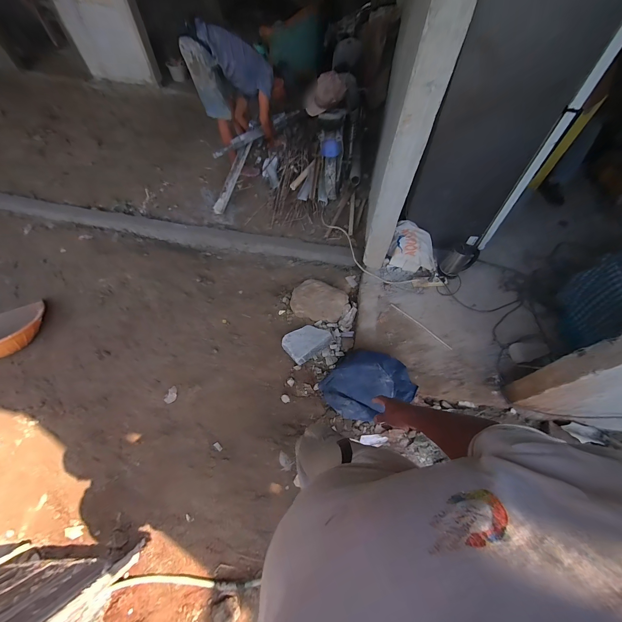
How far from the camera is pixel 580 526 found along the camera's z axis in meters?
0.162

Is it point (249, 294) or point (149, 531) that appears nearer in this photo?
point (149, 531)

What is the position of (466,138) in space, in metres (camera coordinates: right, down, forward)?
(0.843, -0.937, 1.460)

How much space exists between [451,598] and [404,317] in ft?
5.155

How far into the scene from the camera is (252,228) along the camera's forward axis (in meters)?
2.163

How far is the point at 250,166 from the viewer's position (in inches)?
99.29

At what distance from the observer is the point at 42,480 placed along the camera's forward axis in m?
1.279

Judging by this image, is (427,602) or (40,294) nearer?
(427,602)

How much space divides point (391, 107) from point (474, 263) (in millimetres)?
1209

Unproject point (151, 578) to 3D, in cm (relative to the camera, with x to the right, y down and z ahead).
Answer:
(-62.8, 105.4, 105.8)

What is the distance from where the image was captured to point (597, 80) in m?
1.155

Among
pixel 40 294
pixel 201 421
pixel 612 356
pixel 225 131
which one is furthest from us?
pixel 225 131

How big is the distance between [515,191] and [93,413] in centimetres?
269.5

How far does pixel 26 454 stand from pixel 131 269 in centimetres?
117.9

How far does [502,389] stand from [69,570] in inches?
78.47

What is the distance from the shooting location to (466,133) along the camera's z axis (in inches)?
56.85

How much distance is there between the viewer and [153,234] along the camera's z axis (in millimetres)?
2180

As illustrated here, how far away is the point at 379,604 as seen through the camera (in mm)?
182

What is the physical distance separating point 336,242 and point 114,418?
1.680 metres

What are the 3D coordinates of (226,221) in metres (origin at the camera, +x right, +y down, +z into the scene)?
(-0.684, -0.723, 2.166)

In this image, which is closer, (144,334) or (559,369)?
(559,369)

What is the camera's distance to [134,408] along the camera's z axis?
141.5cm

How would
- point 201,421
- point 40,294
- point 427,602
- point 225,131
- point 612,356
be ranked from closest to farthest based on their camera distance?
1. point 427,602
2. point 612,356
3. point 201,421
4. point 40,294
5. point 225,131
